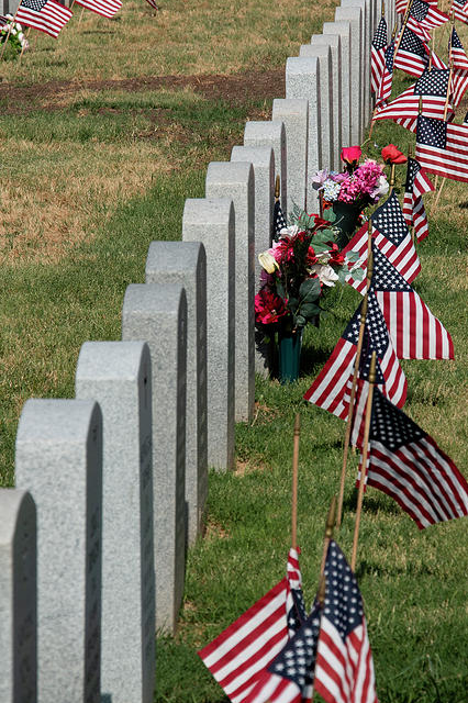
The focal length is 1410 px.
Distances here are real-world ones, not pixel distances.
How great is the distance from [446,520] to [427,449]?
45 cm

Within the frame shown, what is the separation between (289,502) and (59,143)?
293 inches

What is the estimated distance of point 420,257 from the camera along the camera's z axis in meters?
9.34

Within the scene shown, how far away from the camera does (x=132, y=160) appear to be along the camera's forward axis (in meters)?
11.7

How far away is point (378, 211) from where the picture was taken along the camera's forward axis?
7505 mm

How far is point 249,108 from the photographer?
13947mm

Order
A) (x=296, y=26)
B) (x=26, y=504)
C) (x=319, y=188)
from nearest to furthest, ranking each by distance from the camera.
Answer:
(x=26, y=504), (x=319, y=188), (x=296, y=26)

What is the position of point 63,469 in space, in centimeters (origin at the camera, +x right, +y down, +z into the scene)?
(-39, 27, 322)

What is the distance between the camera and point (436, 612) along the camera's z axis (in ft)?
15.0

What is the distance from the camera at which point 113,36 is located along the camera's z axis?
1845cm

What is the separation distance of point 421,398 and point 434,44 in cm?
1213

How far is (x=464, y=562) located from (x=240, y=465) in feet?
4.55

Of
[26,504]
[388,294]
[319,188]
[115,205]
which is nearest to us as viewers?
[26,504]

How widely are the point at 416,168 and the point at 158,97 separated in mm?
5552

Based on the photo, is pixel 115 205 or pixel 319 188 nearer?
pixel 319 188

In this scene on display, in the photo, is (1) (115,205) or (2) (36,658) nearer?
(2) (36,658)

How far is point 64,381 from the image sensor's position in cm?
684

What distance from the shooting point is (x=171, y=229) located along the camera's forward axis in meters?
9.64

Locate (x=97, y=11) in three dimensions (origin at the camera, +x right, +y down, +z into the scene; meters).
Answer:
(-1.81, -4.51, 18.67)

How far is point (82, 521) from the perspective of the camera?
3.26 meters

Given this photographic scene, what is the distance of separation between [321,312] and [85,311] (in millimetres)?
1460

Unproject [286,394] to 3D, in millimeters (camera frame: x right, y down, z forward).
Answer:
(256, 213, 6899)
